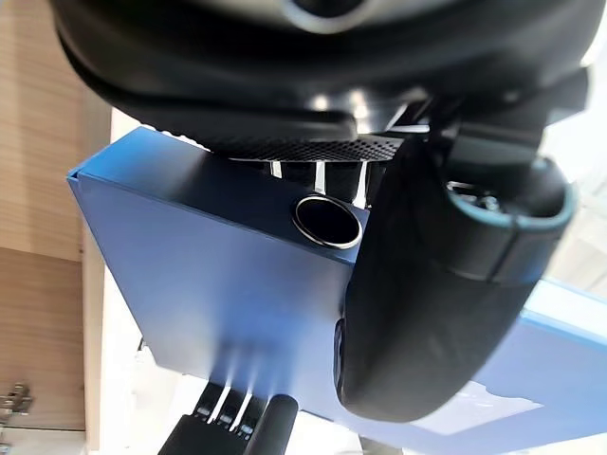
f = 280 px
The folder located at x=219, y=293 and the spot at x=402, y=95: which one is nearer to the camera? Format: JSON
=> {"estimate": "spot at x=402, y=95"}
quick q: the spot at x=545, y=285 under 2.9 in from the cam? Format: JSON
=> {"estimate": false}
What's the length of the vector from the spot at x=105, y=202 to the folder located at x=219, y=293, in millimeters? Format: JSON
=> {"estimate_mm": 52}
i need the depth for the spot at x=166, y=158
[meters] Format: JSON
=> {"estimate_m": 0.091}
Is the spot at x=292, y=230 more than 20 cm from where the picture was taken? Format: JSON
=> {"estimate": false}
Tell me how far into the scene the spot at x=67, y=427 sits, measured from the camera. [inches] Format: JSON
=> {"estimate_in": 16.2}
